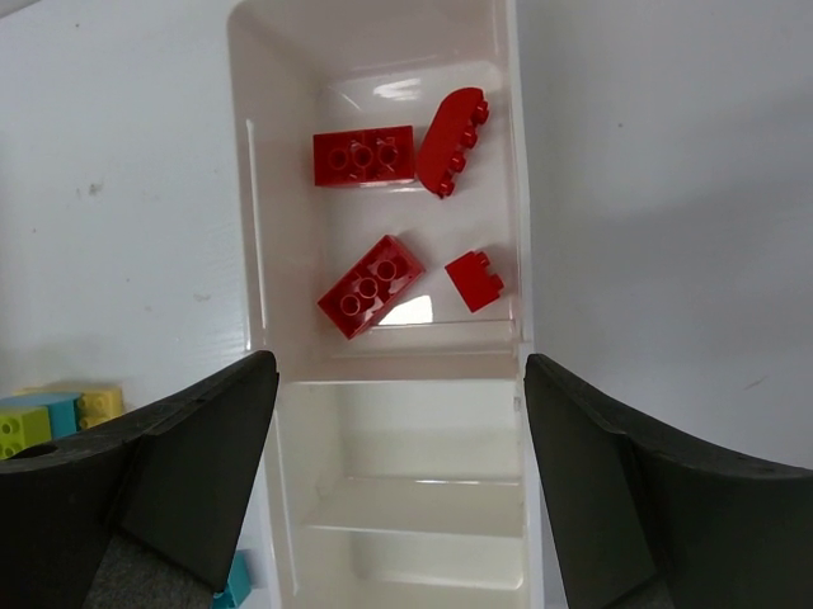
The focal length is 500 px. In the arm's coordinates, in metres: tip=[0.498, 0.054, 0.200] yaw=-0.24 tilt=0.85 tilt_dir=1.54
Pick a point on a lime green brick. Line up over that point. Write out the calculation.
Lime green brick: pixel (23, 425)
Where the gripper would land: (472, 318)
Gap right in the image ≈ -0.287 m
Gap up in the image ≈ -0.073 m
Image right, in the arm's axes = (cos(yaw), sin(yaw)) = (cos(-0.24), sin(-0.24)) = (0.971, -0.238)
Image up, in the arm's axes = (-sin(yaw), cos(yaw)) = (0.238, 0.971)
Move = gap right * image right + gap up * image up = -0.287 * (0.971, -0.238) + (-0.073) * (0.238, 0.971) = (-0.296, -0.003) m
Goal = tip + move = (0.498, 0.054) + (-0.296, -0.003) = (0.202, 0.051) m
Length of the move = sqrt((-0.296)^2 + (-0.003)^2) = 0.296 m
Lined up before moving (within 0.02 m)? 0.296 >= 0.02, so no
